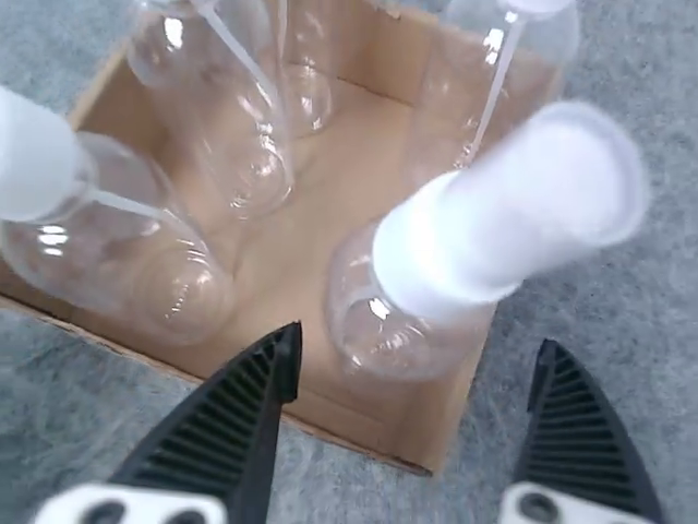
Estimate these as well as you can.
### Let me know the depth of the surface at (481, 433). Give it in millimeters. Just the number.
192

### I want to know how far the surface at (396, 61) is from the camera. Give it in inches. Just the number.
8.9

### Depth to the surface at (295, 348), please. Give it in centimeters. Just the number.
12.7

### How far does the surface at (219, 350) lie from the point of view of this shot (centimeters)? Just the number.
20.1

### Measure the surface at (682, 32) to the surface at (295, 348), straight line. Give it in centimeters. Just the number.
27.9

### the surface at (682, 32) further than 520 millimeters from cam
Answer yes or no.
no

